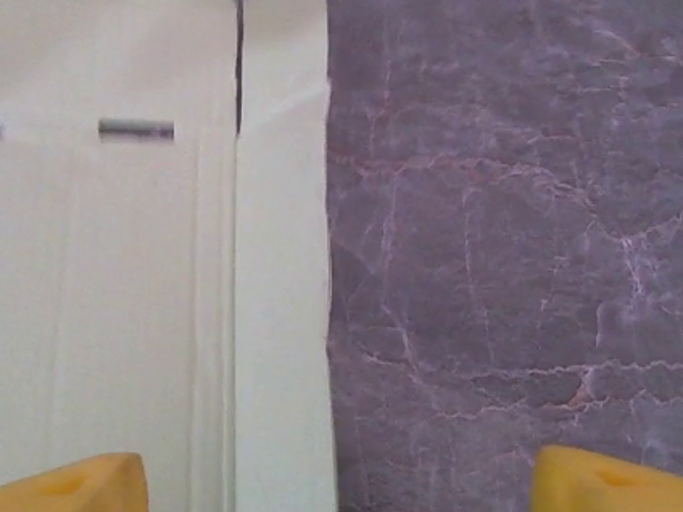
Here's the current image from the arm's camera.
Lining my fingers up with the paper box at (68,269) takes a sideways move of seven centimetres to the left.
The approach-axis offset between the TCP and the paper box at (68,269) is seven centimetres.
